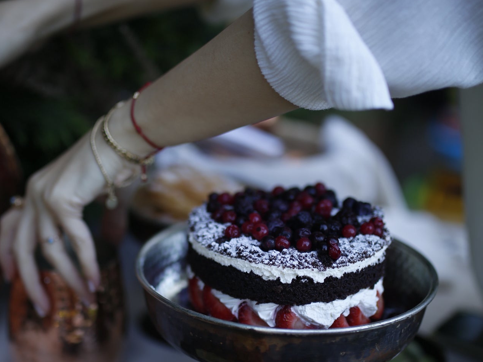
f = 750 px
The true length of the berry topped cake @ [287, 258], not its pixel size, is 6 inches.
Given the tarnished copper cup @ [70, 330] and the sweater sleeve cuff @ [311, 34], the farther one from the lens is the tarnished copper cup.
